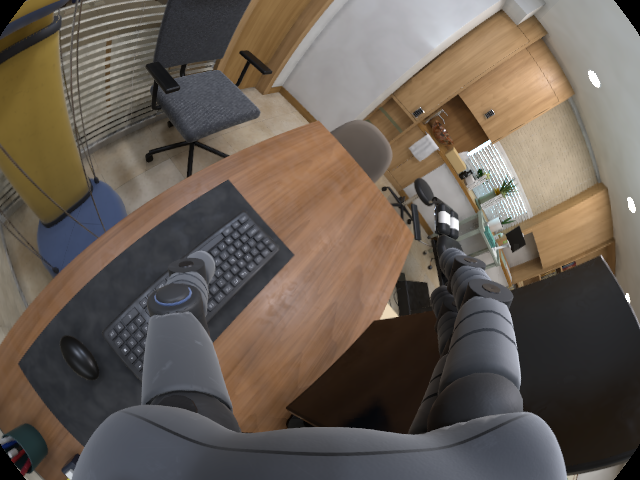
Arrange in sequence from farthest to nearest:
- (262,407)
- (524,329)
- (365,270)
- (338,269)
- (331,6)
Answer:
(331,6) → (365,270) → (338,269) → (262,407) → (524,329)

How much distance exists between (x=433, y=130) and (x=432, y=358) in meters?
2.397

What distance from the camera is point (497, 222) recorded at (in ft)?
7.006

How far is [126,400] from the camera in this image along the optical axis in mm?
245

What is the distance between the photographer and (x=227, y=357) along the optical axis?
409mm

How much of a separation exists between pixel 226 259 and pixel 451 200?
2532 millimetres

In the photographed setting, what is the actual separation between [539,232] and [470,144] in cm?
137.0

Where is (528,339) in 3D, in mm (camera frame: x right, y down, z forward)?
(270, 129, 188)

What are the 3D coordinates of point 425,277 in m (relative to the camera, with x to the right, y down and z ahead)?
(1.166, 0.414, 2.323)

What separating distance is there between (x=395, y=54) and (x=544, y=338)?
1996mm

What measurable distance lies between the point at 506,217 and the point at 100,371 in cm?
342.2

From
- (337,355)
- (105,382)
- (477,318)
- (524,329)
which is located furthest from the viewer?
(337,355)

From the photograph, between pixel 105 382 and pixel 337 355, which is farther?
pixel 337 355

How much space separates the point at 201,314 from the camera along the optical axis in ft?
0.294

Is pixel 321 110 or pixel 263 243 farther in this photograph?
pixel 321 110

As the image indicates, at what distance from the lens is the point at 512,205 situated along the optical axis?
2.079 m

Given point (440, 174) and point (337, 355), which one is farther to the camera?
point (440, 174)

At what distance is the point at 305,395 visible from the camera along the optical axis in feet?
1.248

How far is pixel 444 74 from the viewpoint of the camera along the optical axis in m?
1.470

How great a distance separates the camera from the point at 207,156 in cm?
134.7

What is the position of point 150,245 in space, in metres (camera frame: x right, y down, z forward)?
(-0.358, 0.012, 0.391)

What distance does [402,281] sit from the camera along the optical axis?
1.906m

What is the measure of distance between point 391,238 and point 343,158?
37.8 centimetres
